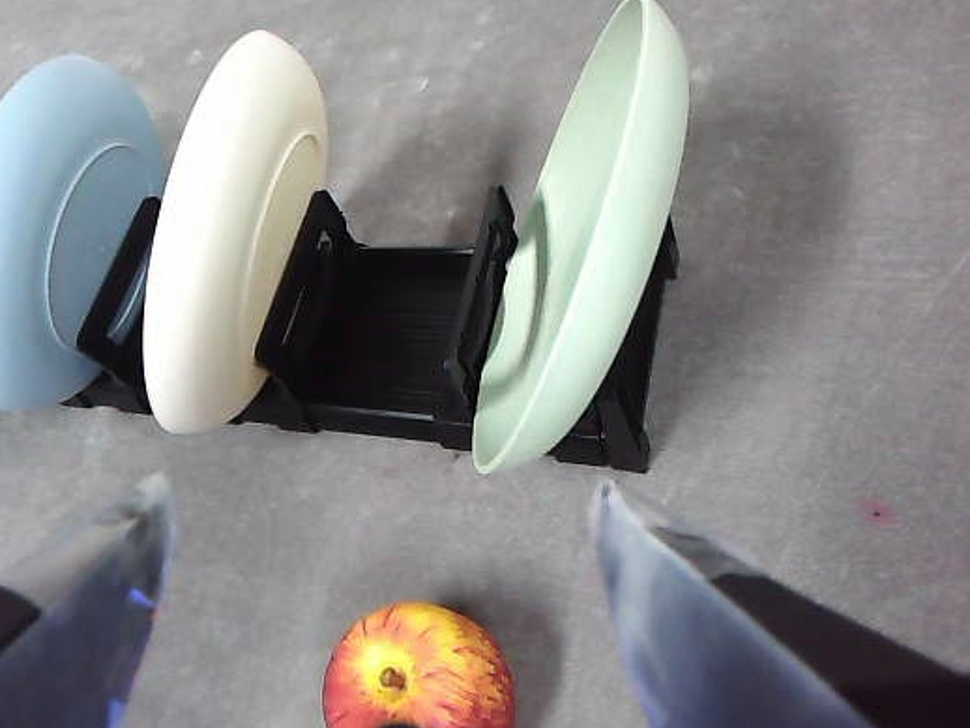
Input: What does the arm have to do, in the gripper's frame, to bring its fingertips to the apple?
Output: 1.3 centimetres to the right, then 15.9 centimetres down, then 13.4 centimetres forward
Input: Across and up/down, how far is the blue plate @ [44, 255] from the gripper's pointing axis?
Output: 16.7 centimetres to the left, then 3.8 centimetres down
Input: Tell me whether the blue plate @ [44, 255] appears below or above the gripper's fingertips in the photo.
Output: Above
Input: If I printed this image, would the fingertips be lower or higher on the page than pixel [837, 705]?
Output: Higher
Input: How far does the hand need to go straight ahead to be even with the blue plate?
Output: About 28.9 centimetres
